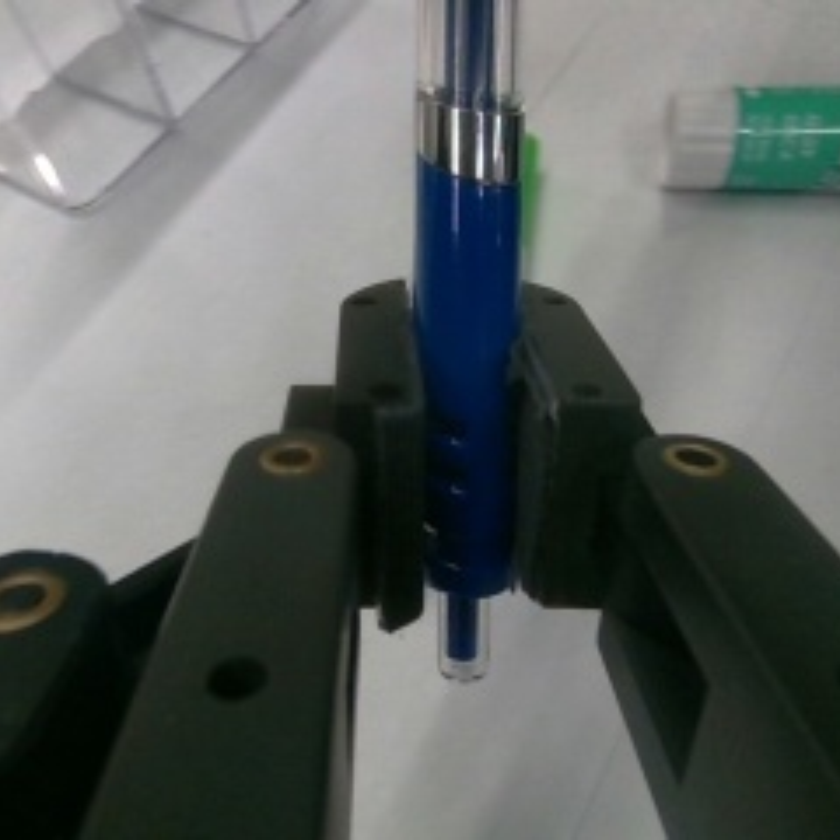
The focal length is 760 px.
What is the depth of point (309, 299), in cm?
20.0
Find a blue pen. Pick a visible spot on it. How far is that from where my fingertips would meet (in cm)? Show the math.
Where the fingertips would meet: at (432, 387), depth ≈ 10.8 cm
Blue pen: at (467, 113), depth ≈ 8.1 cm
Forward = object depth - fingertip depth = 8.1 - 10.8 = -2.7 cm
Right of the fingertips ≈ 0.3 cm
Down from the fingertips ≈ -2.8 cm
Total distance = √(forward² + right² + down²) = √((-2.7)² + 0.3² + (-2.8)²) = 3.9 cm
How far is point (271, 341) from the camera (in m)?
0.194
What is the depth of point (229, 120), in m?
0.237
